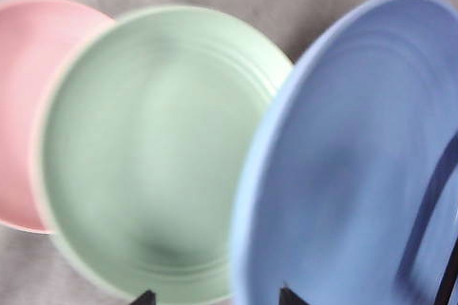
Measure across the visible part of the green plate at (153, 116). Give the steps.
Physical size ≈ 18.8 cm
Opposite edges: (112, 291), (190, 7)
Size in the image = √((190 − 112)² + (291 − 7)²) = 295 px
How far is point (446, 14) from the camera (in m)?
0.186
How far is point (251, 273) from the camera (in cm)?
15.1
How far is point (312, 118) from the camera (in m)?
0.177
